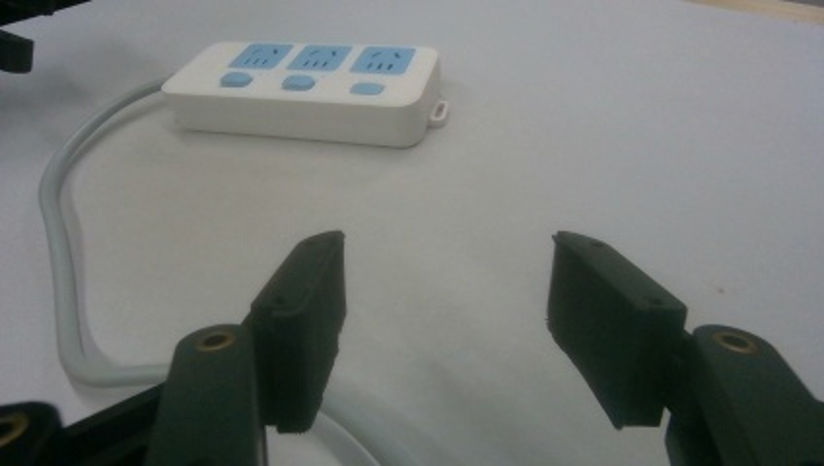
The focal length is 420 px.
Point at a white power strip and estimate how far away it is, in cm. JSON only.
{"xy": [308, 92], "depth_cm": 24.0}
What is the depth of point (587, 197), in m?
0.208
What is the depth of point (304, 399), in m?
0.071
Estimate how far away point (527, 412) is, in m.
0.142
